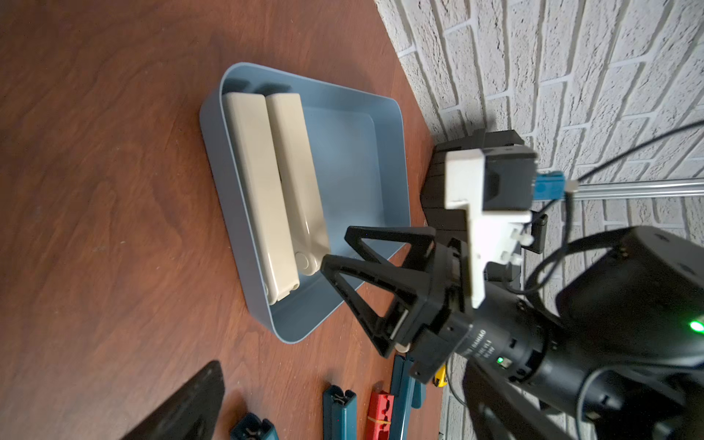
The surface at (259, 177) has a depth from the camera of 170mm.
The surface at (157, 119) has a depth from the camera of 154mm.
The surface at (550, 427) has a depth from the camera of 62mm.
